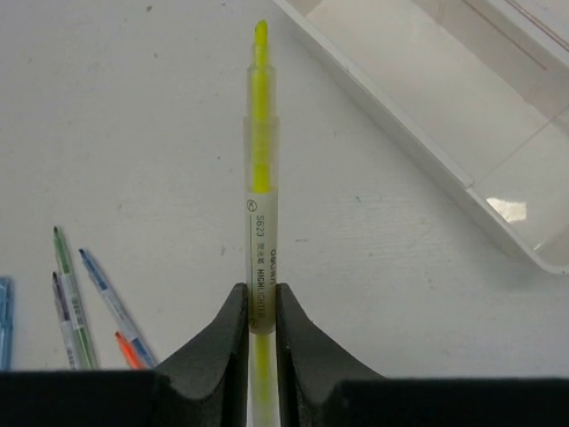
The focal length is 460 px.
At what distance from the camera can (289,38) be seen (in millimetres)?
377

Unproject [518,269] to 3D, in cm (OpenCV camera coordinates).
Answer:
(16.0, 3.8, 31.5)

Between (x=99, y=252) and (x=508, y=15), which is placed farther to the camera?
(x=99, y=252)

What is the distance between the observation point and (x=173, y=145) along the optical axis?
38.3 cm

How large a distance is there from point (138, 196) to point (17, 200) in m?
0.123

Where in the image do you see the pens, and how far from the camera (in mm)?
[72, 302], 373 mm

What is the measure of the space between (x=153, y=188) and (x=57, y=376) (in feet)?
1.186

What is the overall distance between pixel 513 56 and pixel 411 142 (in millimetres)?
87

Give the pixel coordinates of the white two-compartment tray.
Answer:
(431, 141)

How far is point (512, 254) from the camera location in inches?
11.86

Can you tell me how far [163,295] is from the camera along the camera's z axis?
1.191 ft

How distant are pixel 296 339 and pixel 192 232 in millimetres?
282

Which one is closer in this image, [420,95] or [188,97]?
[420,95]

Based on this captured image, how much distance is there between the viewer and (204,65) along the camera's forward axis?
1.277 feet

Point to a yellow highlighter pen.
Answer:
(261, 163)

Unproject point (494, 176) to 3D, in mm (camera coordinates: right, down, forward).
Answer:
(147, -26, 325)

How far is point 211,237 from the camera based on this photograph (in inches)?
14.28

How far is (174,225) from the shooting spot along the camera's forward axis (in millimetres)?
371

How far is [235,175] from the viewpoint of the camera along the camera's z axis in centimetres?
36.7

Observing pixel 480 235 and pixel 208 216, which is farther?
pixel 208 216
